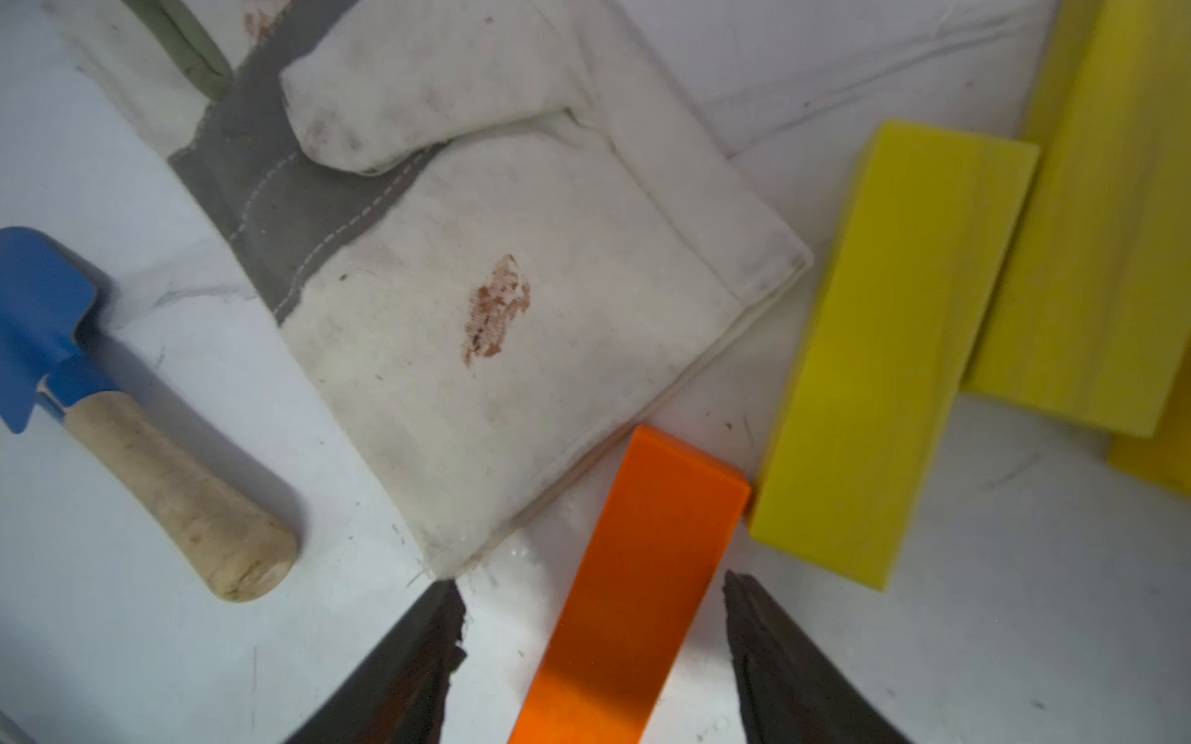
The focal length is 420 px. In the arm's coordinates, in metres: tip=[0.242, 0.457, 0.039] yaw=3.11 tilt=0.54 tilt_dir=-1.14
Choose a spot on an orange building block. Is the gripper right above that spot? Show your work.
Orange building block: pixel (637, 580)
Where the gripper would land: (601, 584)
Error right in the image ≈ 0.009 m
Error up in the image ≈ 0.001 m
Image right, in the arm's axes = (cos(yaw), sin(yaw)) = (cos(3.11), sin(3.11)) = (-1.000, 0.032)
Image up, in the arm's axes = (-sin(yaw), cos(yaw)) = (-0.032, -1.000)
Move = error right × image right + error up × image up = 0.009 × (-1.000, 0.032) + 0.001 × (-0.032, -1.000) = (-0.009, -0.001) m
New position = tip + move = (0.242, 0.457) + (-0.009, -0.001) = (0.233, 0.456) m
Length of the move = √((-0.009)² + (-0.001)²) = 0.009 m
Lined up (within 0.02 m)? 0.009 < 0.02, so yes
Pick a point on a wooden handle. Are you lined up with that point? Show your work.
Wooden handle: pixel (175, 496)
Where the gripper would land: (601, 584)
Error right in the image ≈ -0.141 m
Error up in the image ≈ 0.011 m
Image right, in the arm's axes = (cos(yaw), sin(yaw)) = (cos(3.11), sin(3.11)) = (-1.000, 0.032)
Image up, in the arm's axes = (-sin(yaw), cos(yaw)) = (-0.032, -1.000)
Move = error right × image right + error up × image up = -0.141 × (-1.000, 0.032) + 0.011 × (-0.032, -1.000) = (0.141, -0.016) m
New position = tip + move = (0.242, 0.457) + (0.141, -0.016) = (0.383, 0.441) m
Length of the move = √(0.141² + (-0.016)²) = 0.142 m
Lined up (within 0.02 m)? 0.142 ≥ 0.02, so no
